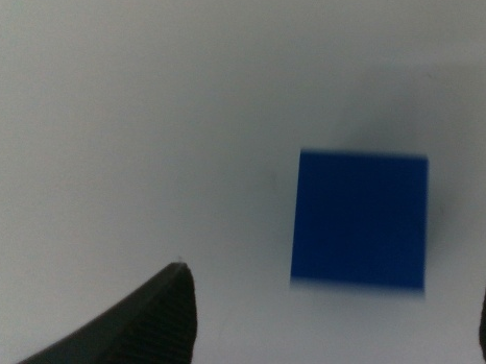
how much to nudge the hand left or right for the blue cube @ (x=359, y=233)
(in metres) right by 0.011
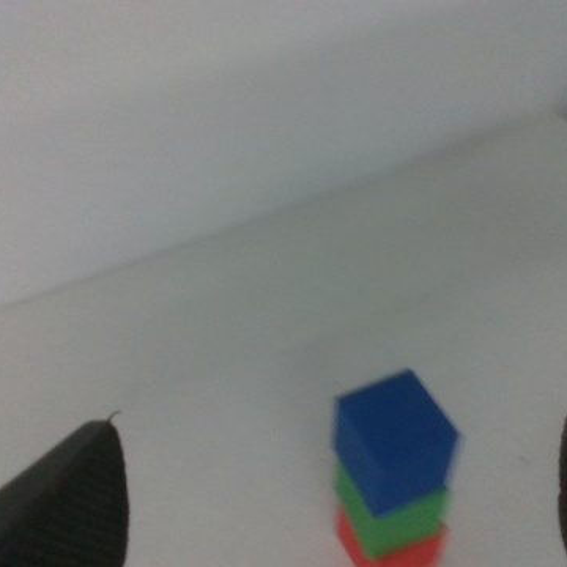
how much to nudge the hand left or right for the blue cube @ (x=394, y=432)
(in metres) right by 0.037
